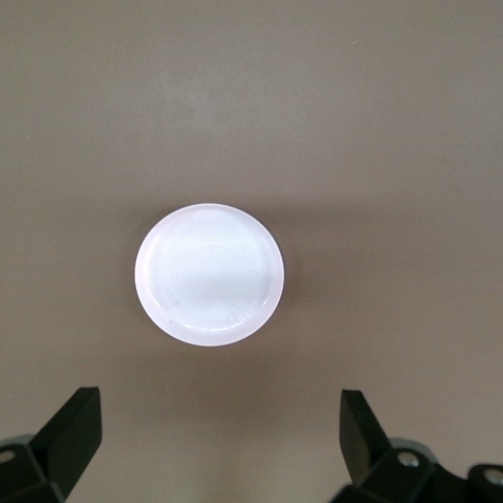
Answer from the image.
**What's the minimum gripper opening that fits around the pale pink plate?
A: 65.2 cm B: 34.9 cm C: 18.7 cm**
C

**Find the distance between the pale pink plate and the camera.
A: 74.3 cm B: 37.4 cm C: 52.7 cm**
C

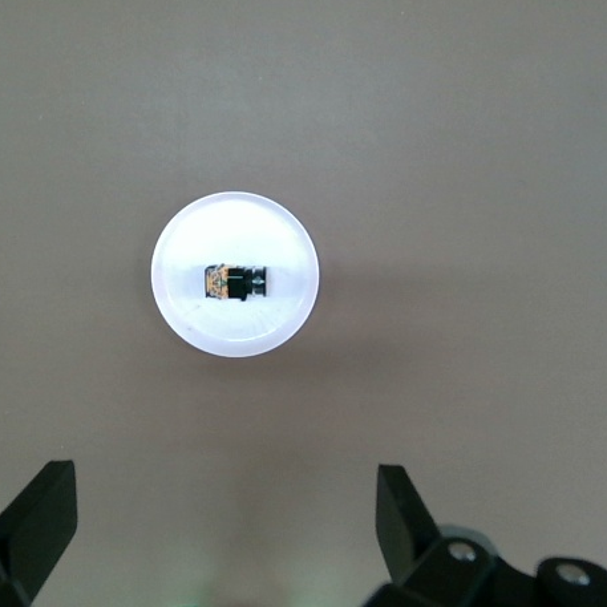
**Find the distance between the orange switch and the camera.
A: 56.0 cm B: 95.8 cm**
A

